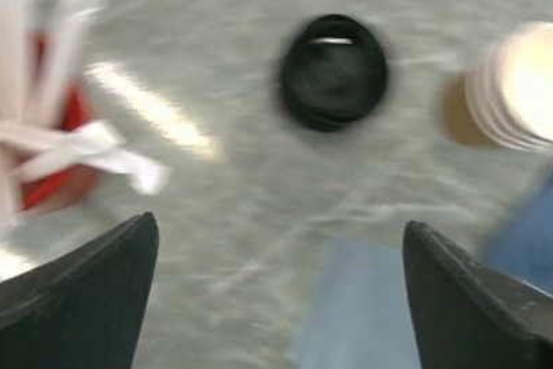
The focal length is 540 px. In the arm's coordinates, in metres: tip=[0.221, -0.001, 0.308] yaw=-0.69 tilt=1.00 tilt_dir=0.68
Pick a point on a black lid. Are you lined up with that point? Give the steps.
Black lid: at (334, 67)
Going straight down, the gripper lands at: (181, 220)
Gap right in the image ≈ 0.113 m
Gap up in the image ≈ 0.126 m
Image right, in the arm's axes = (cos(yaw), sin(yaw)) = (cos(-0.69), sin(-0.69)) = (0.771, -0.637)
Image up, in the arm's axes = (-sin(yaw), cos(yaw)) = (0.637, 0.771)
Move = gap right × image right + gap up × image up = 0.113 × (0.771, -0.637) + 0.126 × (0.637, 0.771) = (0.167, 0.025) m
Goal = tip + move = (0.221, -0.001) + (0.167, 0.025) = (0.388, 0.024) m
Length of the move = √(0.167² + 0.025²) = 0.169 m
Lined up (within 0.02 m)? 0.169 ≥ 0.02, so no
